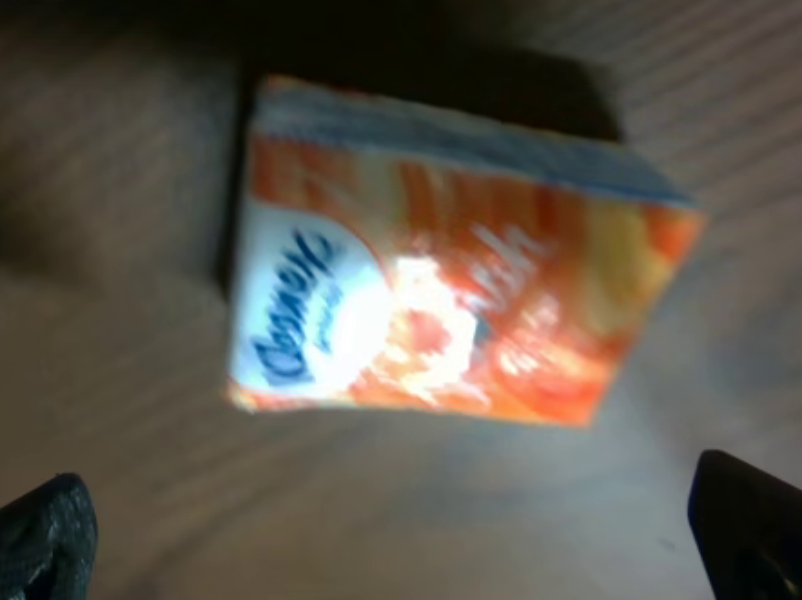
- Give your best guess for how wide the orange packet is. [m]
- About 0.071 metres
